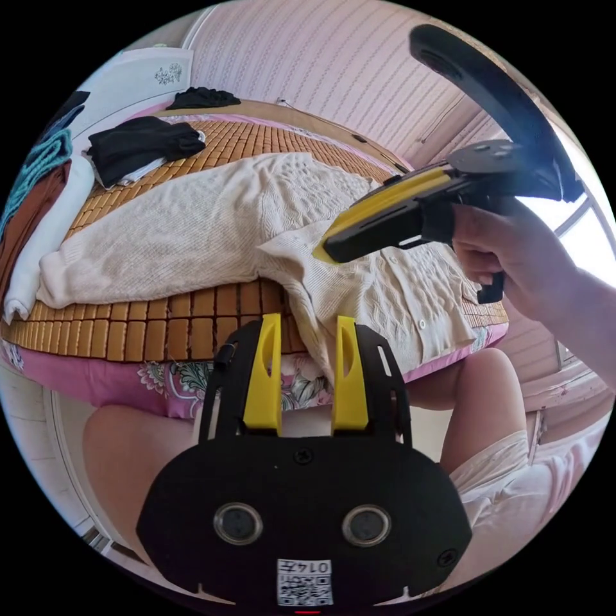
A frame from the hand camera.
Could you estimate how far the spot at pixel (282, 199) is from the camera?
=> 25.8 cm.
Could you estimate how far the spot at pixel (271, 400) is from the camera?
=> 6.8 cm.
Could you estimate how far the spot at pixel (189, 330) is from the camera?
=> 15.5 cm.
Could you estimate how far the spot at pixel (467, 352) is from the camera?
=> 39.3 cm.
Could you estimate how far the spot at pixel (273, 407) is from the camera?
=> 6.5 cm.
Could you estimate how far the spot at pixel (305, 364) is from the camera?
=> 19.4 cm.
